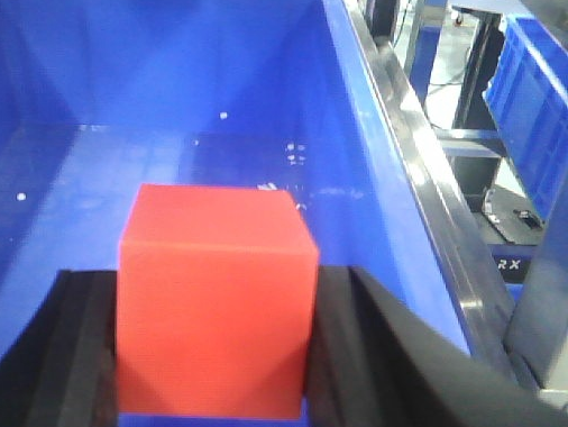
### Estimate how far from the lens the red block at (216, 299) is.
Close to 9.8 centimetres.

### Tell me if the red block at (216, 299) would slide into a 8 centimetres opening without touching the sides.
yes

